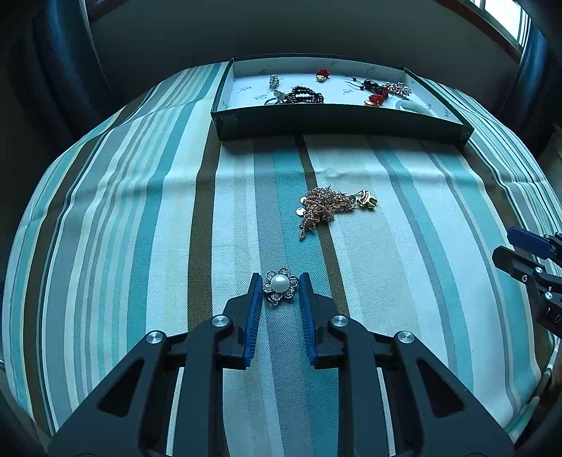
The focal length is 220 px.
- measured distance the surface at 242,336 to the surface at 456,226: 19.1 cm
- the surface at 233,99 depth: 24.8 cm
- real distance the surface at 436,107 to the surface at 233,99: 31.9 cm
